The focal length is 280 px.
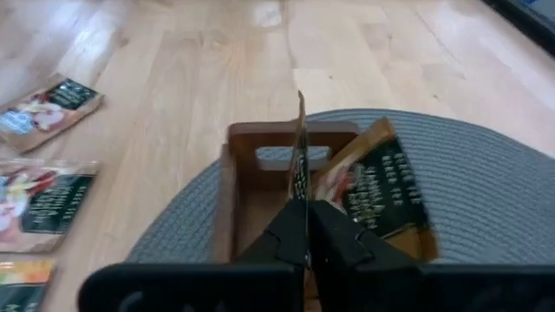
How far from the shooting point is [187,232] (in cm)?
17.4

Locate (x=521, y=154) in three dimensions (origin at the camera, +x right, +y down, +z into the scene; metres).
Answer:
(0.195, -0.002, 0.222)

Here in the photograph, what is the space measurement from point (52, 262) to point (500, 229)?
0.28 metres

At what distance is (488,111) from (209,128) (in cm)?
25.3

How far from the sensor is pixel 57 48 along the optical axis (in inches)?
11.66

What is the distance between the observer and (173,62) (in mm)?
287

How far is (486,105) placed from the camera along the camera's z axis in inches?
10.29

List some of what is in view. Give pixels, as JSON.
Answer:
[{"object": "handle cut-out", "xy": [287, 156]}]

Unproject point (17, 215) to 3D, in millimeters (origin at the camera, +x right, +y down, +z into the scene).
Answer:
(-164, 37, 175)

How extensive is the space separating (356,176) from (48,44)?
359 mm

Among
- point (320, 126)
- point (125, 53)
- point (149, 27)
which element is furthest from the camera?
point (149, 27)

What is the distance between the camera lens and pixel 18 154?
207 millimetres

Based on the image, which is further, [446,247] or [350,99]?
[350,99]

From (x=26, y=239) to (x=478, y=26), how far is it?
50.5cm

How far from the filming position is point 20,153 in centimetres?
20.7

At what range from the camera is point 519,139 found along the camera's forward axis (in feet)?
0.77

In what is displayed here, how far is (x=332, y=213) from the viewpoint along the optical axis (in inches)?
3.42

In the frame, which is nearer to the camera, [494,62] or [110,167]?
[110,167]
